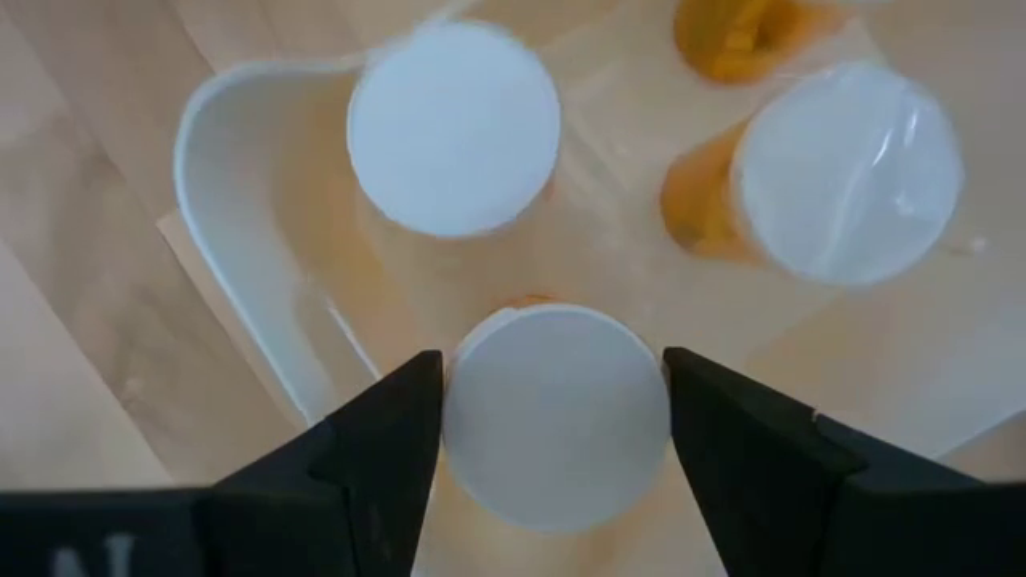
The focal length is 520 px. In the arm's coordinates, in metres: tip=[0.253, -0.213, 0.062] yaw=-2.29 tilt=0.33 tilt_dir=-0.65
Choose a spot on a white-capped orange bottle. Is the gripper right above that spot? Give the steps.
White-capped orange bottle: pixel (552, 412)
Going straight down, the gripper lands at: (560, 374)
Error right in the image ≈ -0.002 m
Error up in the image ≈ -0.005 m
Image right, in the arm's axes = (cos(yaw), sin(yaw)) = (cos(-2.29), sin(-2.29)) = (-0.659, -0.752)
Image up, in the arm's axes = (-sin(yaw), cos(yaw)) = (0.752, -0.659)
Move = error right × image right + error up × image up = -0.002 × (-0.659, -0.752) + (-0.005) × (0.752, -0.659) = (-0.002, 0.005) m
New position = tip + move = (0.253, -0.213) + (-0.002, 0.005) = (0.251, -0.208) m
Length of the move = √((-0.002)² + 0.005²) = 0.005 m
Lined up (within 0.02 m)? 0.005 < 0.02, so yes
